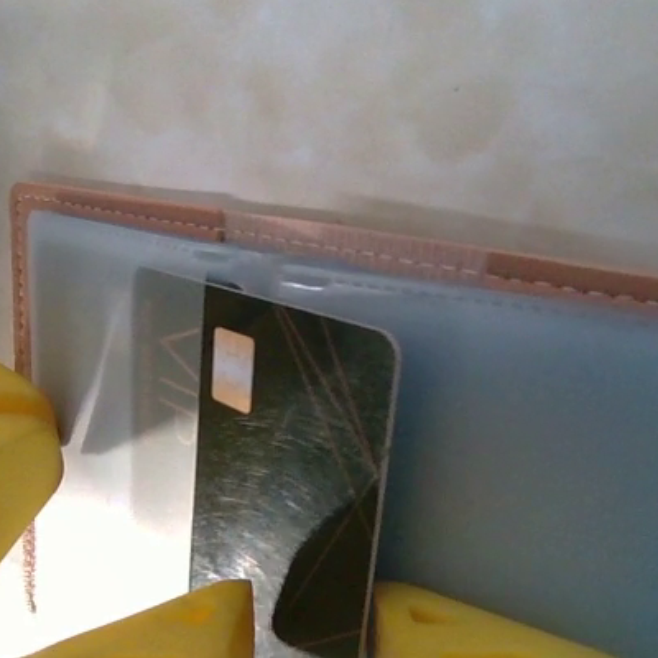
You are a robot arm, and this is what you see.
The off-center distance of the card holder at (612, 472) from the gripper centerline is 35 mm to the right.
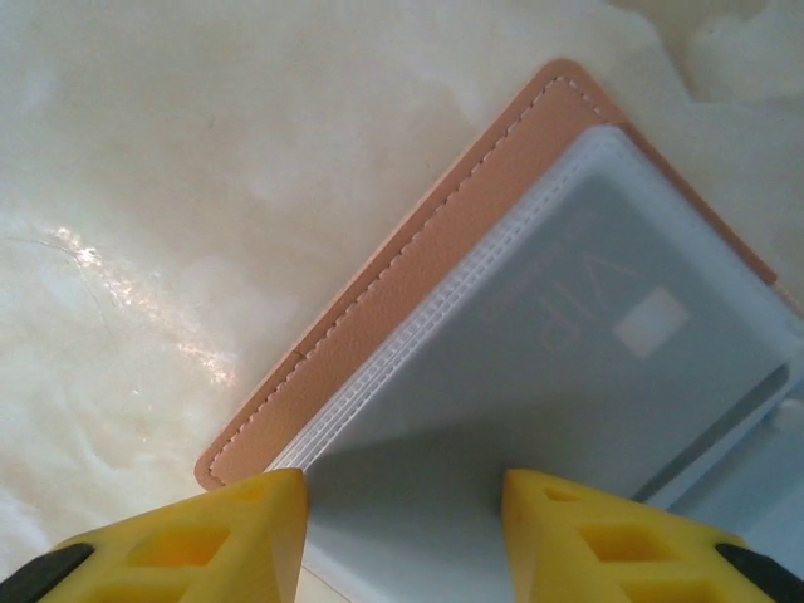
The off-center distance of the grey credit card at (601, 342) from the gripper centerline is 34 mm to the right.
